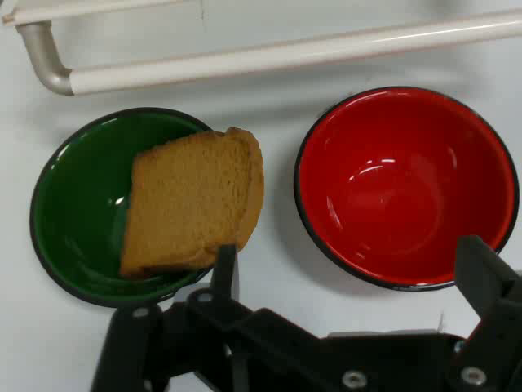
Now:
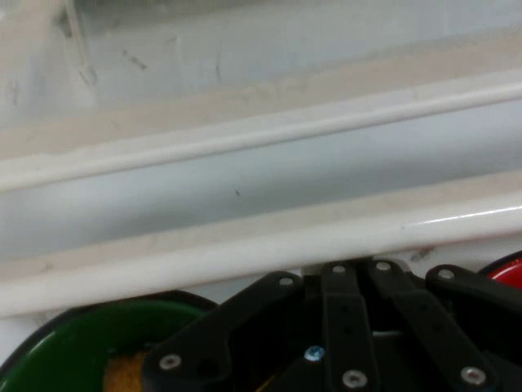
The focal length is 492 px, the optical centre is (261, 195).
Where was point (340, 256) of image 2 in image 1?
[263, 68]
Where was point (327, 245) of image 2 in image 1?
[257, 61]
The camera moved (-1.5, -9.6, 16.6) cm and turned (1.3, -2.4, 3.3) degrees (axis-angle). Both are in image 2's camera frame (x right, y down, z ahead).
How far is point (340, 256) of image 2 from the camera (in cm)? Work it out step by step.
Same point in image 1: (263, 68)
Lens distortion: small
Without the rotation = (263, 68) rotated by (-1.3, 2.4, -3.3) degrees = (277, 79)
Shift in y = 79 - 256 = -177 px
Pixels from centre = 79 - 195 = -116 px
Depth = (focal length · move down - pixels from centre · move ahead) / shift = (492 · (-9.6) - (-116) · 16.6) / (-177) = (-4723.2 - (-1925.6)) / (-177) = -2797.6 / (-177) = 15.8 cm
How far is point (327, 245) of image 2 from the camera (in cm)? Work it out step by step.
Same point in image 1: (257, 61)
Lens distortion: small
Without the rotation = (257, 61) rotated by (-1.3, 2.4, -3.3) degrees = (270, 73)
Shift in y = 73 - 245 = -172 px
Pixels from centre = 73 - 195 = -122 px
Depth = (focal length · move down - pixels from centre · move ahead) / shift = (492 · (-9.6) - (-122) · 16.6) / (-172) = (-4723.2 - (-2025.2)) / (-172) = -2698 / (-172) = 15.7 cm
